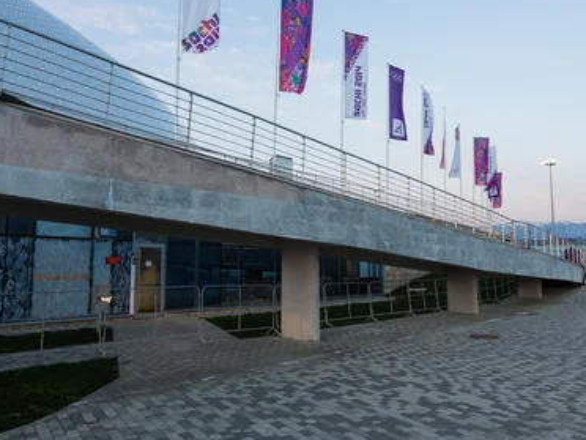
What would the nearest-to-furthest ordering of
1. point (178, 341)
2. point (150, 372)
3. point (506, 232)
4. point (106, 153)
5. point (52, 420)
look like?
point (52, 420) → point (106, 153) → point (150, 372) → point (178, 341) → point (506, 232)

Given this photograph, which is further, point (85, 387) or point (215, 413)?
point (85, 387)

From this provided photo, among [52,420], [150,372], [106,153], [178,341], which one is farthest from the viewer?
[178,341]

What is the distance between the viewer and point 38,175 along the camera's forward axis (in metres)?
8.17

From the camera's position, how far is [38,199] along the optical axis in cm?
818

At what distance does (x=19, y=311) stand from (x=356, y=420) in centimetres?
1729

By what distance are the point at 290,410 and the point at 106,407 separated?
342cm

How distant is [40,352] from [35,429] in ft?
23.9

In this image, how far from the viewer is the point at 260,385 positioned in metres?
10.0

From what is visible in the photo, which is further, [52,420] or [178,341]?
[178,341]

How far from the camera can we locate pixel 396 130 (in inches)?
790

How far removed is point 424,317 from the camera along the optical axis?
22.5m

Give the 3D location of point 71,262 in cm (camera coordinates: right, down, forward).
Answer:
(-1067, 204, 2103)

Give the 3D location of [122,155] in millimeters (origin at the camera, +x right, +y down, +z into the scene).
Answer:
(-3643, -1372, 9346)

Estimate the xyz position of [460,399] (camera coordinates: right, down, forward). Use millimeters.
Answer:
(3297, 3558, 9191)

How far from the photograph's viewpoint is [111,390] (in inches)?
369

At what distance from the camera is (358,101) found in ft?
61.3

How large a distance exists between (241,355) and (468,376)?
6102 millimetres

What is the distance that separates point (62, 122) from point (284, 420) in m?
6.92

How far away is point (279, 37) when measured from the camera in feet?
52.5

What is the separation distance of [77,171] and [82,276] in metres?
14.5

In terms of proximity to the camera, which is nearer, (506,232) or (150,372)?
(150,372)

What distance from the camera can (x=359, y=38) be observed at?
18.7 metres
